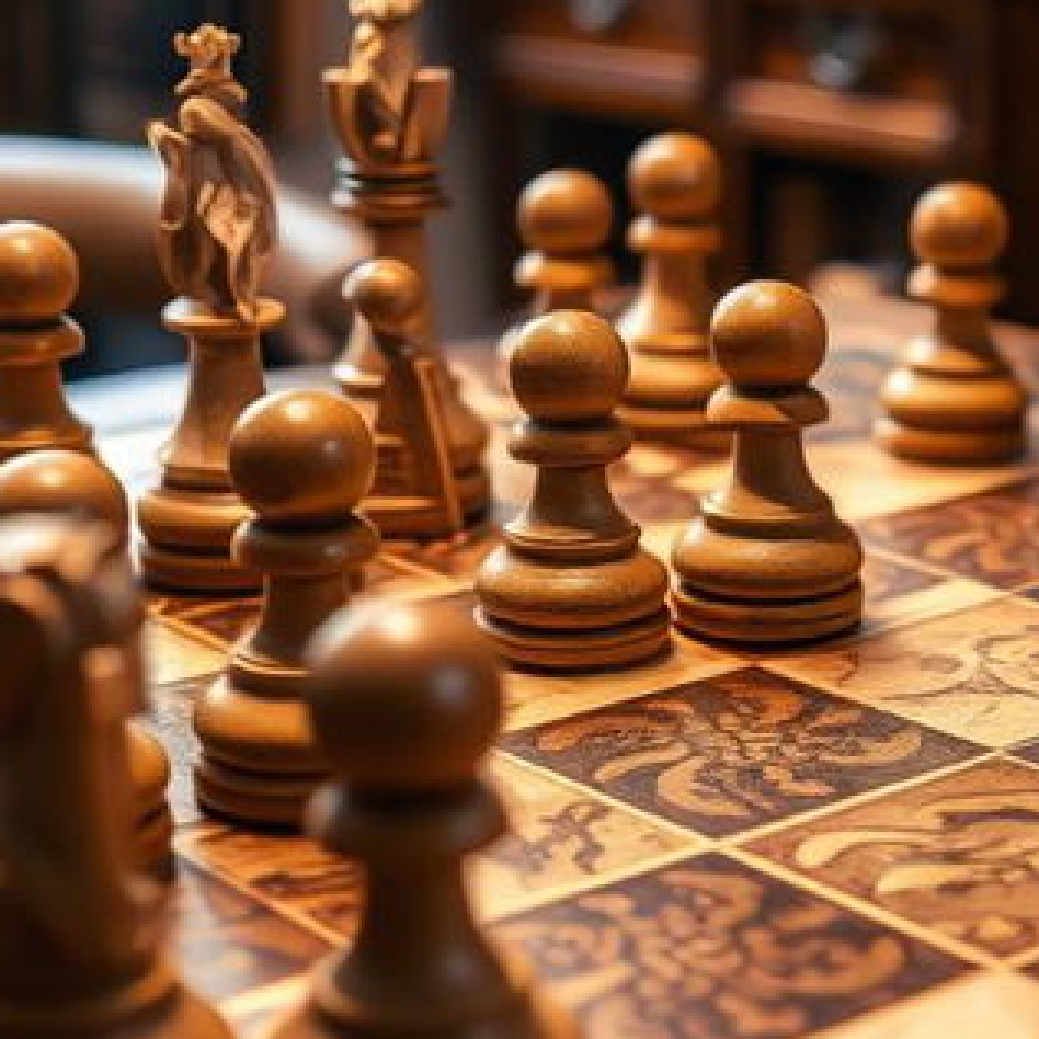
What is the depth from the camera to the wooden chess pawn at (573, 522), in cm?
48.6
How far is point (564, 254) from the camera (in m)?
0.603
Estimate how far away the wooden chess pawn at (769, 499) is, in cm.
49.8
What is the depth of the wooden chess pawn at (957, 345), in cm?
59.0
